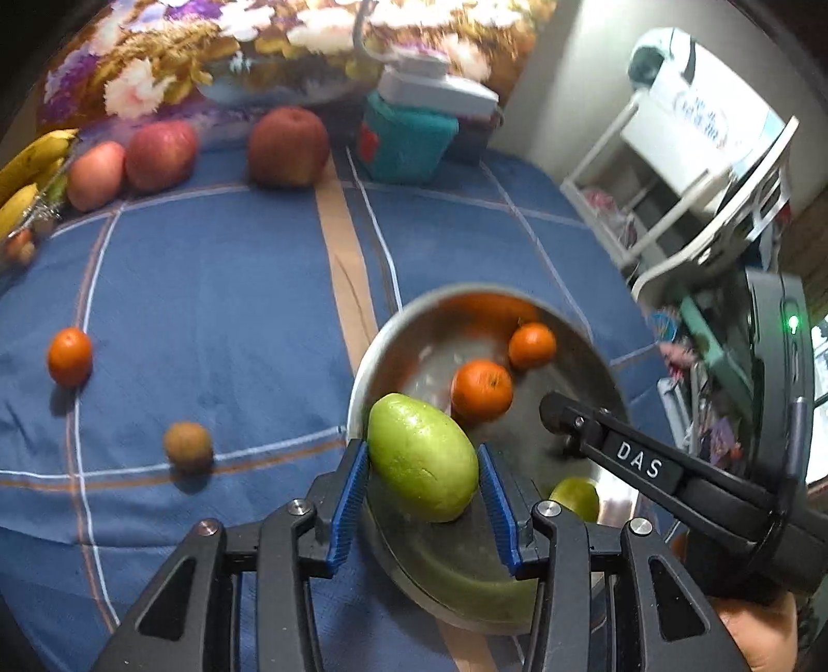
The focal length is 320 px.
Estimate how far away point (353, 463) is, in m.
0.100
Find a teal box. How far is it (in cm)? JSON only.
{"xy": [401, 146], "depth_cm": 25.1}
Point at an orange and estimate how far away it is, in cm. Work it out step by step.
Position in the image: (481, 386)
Edges: (482, 359), (482, 421)
Size in pixels = 421 − 359 = 62 px
Physical size ≈ 3.8 cm
Depth = focal length × physical size / size in pixels = 320 × 3.8 / 62 = 19.6 cm
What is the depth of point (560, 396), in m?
0.177
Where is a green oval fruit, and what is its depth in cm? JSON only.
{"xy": [420, 453], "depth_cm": 10.1}
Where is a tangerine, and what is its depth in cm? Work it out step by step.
Position in the image: (533, 346)
Edges: (526, 323), (537, 366)
Size in pixels = √((537 − 526)² + (366 − 323)²) = 44 px
Physical size ≈ 3.3 cm
Depth = focal length × physical size / size in pixels = 320 × 3.3 / 44 = 24.0 cm
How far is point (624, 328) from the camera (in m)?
0.346
